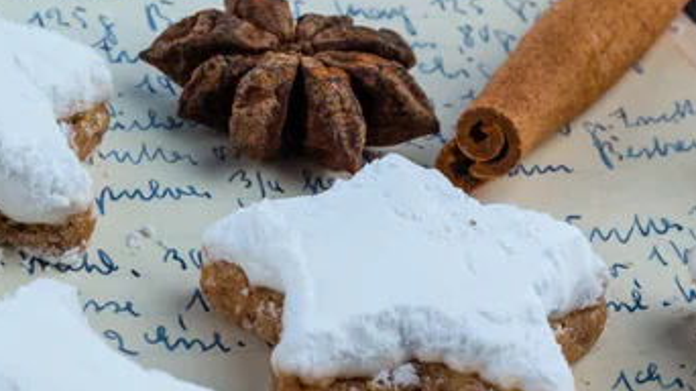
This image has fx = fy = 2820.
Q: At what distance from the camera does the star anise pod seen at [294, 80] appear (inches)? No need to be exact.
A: 13 in.
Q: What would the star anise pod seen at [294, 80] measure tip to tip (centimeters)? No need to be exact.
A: 3 cm end to end.
